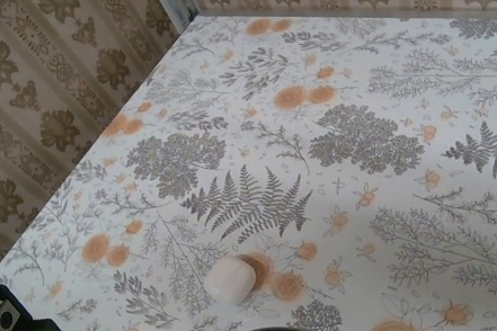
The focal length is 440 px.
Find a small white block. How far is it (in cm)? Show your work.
Location: (230, 278)
Edge pixels: (216, 300), (243, 262)
Size in the image = √((243 - 216)² + (300 - 262)²) = 47 px
Real size ≈ 4.3 cm
Depth = focal length · real size / size in the image = 440 · 4.3 / 47 = 40.3 cm
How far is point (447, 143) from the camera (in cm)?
43.1
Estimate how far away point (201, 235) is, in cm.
48.7
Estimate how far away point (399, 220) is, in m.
0.41
